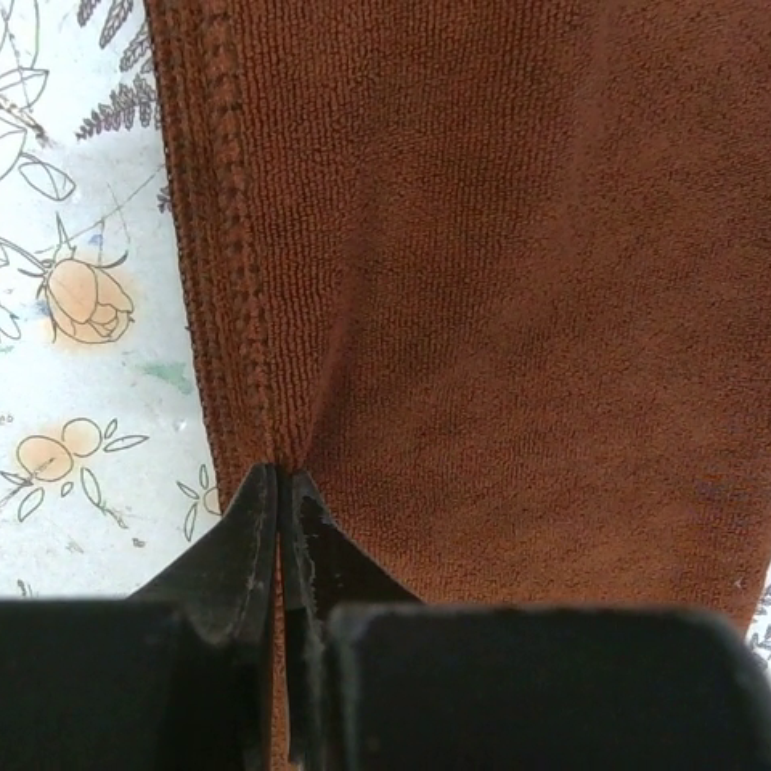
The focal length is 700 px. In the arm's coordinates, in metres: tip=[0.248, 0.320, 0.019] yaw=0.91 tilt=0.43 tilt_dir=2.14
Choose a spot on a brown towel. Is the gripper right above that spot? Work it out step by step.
Brown towel: pixel (526, 199)
Where the gripper would land: (272, 445)
Error right in the image ≈ 0.052 m
Error up in the image ≈ 0.056 m
Image right, in the arm's axes = (cos(yaw), sin(yaw)) = (cos(0.91), sin(0.91)) = (0.614, 0.790)
Image up, in the arm's axes = (-sin(yaw), cos(yaw)) = (-0.790, 0.614)
Move = error right * image right + error up * image up = 0.052 * (0.614, 0.790) + 0.056 * (-0.790, 0.614) = (-0.012, 0.075) m
Goal = tip + move = (0.248, 0.320) + (-0.012, 0.075) = (0.236, 0.395) m
Distance to move = sqrt((-0.012)^2 + 0.075^2) = 0.076 m
Lined up (within 0.02 m)? 0.076 >= 0.02, so no
